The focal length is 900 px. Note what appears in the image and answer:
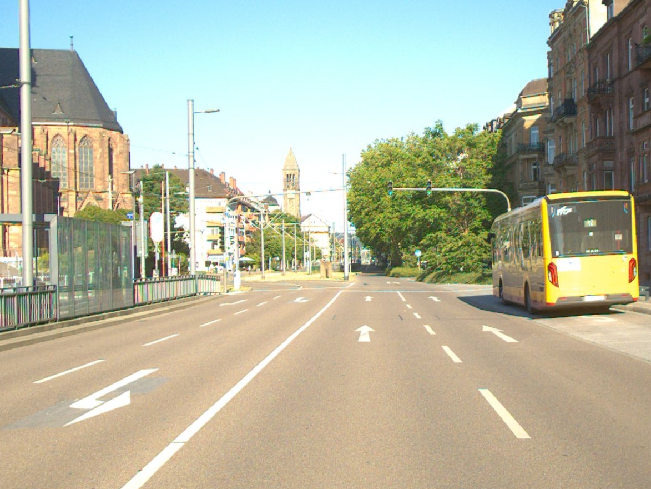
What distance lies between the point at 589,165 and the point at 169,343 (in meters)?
45.2

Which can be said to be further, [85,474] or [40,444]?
[40,444]

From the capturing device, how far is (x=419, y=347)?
16.4 metres

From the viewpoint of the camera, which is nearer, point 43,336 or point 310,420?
point 310,420

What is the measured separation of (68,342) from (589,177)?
44.8 m

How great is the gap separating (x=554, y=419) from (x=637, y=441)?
1.19 metres

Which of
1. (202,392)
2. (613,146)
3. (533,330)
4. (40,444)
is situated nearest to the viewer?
(40,444)

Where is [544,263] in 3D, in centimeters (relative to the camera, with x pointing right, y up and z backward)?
(591, -48, -2388)

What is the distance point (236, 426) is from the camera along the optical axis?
8.56 m

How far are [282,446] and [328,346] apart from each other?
9.00 metres

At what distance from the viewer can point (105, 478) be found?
6.61m

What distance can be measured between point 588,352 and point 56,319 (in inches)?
574

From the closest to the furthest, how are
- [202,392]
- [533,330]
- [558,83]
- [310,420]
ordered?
[310,420] → [202,392] → [533,330] → [558,83]

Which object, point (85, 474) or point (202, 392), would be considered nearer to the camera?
point (85, 474)

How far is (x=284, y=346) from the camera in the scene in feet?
54.8

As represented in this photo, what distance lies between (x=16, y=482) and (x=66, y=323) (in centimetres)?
1817

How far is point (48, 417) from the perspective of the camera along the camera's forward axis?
379 inches

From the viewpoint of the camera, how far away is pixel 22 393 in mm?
11885

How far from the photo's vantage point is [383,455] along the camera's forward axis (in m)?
7.16

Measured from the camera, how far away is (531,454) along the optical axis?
23.4 feet

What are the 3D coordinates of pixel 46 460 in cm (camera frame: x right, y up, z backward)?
(-225, -167, -744)

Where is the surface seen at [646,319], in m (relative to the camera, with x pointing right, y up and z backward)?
(7.71, -1.73, -21.01)

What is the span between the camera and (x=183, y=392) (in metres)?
11.1
